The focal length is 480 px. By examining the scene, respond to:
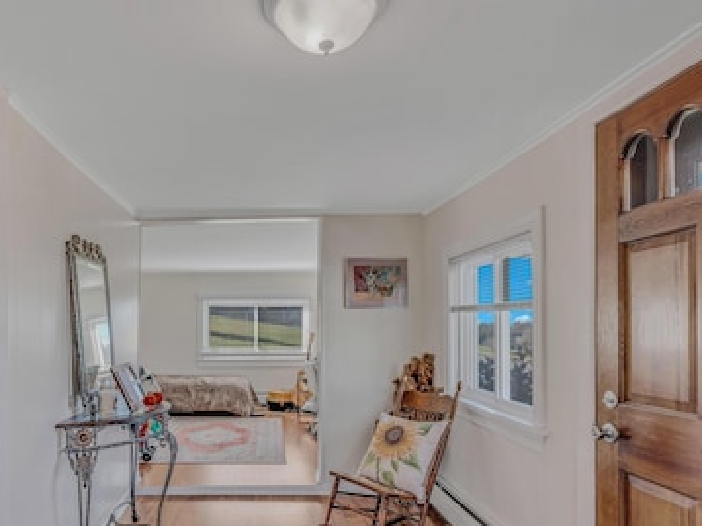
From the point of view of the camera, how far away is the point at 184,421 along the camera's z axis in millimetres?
6159

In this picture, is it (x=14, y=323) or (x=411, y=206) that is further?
(x=411, y=206)

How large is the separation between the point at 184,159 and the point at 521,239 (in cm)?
185

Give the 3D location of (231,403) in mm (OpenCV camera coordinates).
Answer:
(-1745, 2036, 6564)

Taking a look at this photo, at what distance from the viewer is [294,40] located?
1429mm

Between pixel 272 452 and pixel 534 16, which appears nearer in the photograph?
pixel 534 16

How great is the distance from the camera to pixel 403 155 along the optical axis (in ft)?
8.98

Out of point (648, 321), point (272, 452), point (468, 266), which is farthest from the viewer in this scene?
point (272, 452)

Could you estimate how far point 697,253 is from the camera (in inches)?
67.0

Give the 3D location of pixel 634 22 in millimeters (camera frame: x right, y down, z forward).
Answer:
(784, -677, 1705)

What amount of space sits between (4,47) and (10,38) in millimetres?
72

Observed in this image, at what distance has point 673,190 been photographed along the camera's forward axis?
1871mm

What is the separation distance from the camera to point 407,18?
60.4 inches

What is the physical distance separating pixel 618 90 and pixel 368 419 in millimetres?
2646

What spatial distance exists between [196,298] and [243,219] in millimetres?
4587

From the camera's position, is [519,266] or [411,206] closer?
[519,266]

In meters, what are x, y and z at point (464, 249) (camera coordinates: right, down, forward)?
(0.68, -0.06, 3.36)

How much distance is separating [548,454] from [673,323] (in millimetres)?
951

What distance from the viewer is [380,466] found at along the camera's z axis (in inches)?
120

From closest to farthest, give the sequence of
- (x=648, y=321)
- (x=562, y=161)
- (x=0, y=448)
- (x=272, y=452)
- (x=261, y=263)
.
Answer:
(x=0, y=448) < (x=648, y=321) < (x=562, y=161) < (x=272, y=452) < (x=261, y=263)

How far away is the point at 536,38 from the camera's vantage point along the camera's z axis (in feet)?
5.67

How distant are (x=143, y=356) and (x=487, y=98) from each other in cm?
718

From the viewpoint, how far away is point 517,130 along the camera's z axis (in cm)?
251
